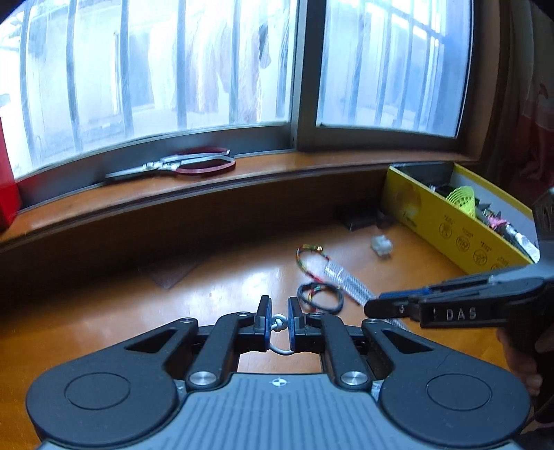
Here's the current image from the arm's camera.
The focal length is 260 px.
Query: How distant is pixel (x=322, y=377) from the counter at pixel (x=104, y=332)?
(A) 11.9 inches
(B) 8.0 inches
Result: (A)
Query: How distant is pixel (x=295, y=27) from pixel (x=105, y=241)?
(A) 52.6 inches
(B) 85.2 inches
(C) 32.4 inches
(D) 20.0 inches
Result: (D)
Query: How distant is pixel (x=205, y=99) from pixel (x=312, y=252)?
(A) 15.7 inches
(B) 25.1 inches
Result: (A)
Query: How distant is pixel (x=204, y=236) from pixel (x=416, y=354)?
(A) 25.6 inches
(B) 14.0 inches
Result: (B)
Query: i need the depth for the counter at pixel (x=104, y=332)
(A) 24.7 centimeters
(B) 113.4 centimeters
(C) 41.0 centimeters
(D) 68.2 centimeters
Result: (A)
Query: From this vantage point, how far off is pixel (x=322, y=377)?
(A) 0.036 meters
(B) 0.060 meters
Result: (B)
